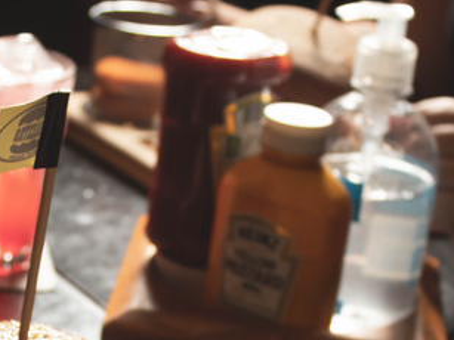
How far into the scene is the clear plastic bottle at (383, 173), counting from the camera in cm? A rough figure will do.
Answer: It's roughly 80cm from the lens.
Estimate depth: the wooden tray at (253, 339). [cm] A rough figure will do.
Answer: About 75cm from the camera.
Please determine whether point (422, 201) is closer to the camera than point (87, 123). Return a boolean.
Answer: true
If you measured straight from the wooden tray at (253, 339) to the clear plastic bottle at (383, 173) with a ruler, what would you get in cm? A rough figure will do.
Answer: That's roughly 13cm.
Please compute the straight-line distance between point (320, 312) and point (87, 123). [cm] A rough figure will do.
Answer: Roughly 39cm.
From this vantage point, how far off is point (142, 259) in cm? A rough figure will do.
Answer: Point (142, 259) sits about 83cm away.
